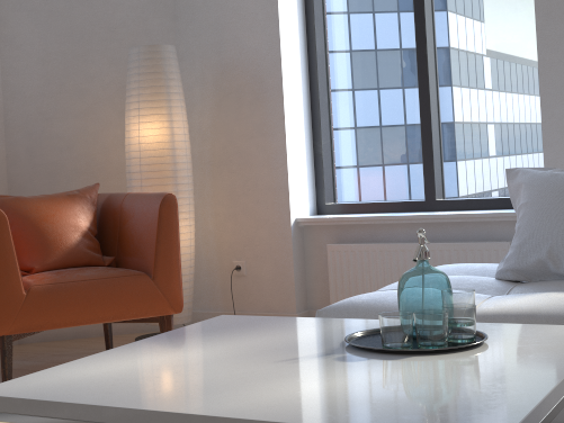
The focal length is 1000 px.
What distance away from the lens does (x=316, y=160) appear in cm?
564

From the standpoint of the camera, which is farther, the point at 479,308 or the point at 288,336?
the point at 479,308

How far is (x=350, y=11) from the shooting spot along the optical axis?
222 inches

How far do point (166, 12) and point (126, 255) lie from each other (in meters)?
1.67

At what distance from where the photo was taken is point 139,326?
5.55 meters

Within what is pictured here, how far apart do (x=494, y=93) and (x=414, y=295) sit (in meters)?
3.08

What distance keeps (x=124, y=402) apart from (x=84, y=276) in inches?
93.8

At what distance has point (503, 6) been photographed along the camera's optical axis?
207 inches

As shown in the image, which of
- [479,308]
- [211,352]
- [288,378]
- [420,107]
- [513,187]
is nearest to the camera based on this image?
[288,378]

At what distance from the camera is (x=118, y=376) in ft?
7.09

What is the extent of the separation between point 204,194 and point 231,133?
381 millimetres

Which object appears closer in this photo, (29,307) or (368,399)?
(368,399)

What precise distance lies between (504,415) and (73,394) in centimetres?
83

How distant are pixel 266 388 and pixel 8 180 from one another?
366 centimetres

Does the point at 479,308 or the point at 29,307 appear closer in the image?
the point at 479,308

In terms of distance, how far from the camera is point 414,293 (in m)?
2.45

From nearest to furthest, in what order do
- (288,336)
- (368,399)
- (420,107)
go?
1. (368,399)
2. (288,336)
3. (420,107)

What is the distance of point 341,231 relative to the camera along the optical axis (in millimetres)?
5396

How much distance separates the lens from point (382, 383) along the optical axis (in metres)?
2.00

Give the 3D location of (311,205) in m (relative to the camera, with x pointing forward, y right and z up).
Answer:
(5.60, 0.16, 0.04)

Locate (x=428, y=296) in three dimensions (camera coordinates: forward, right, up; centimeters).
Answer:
(244, 34, -20)

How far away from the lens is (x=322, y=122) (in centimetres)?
564

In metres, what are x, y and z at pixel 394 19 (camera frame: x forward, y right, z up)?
(5.52, 0.61, 1.05)
